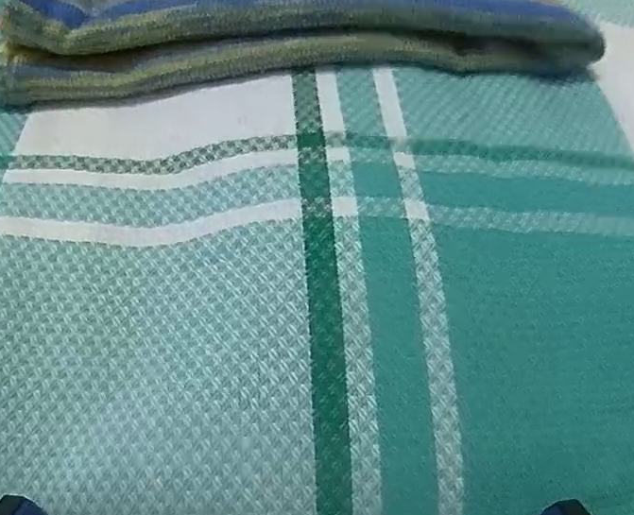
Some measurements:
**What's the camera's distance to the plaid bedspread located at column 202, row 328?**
I'd estimate 10.7 centimeters.

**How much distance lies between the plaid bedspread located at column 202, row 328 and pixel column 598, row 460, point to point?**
I get 8.0 centimeters.

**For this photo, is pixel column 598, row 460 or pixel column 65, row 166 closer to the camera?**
Closer: pixel column 598, row 460

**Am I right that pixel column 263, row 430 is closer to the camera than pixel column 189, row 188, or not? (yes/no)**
yes

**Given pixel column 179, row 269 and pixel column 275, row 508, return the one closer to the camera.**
Pixel column 275, row 508 is closer to the camera.

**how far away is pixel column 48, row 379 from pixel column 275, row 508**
Approximately 4.8 centimeters.

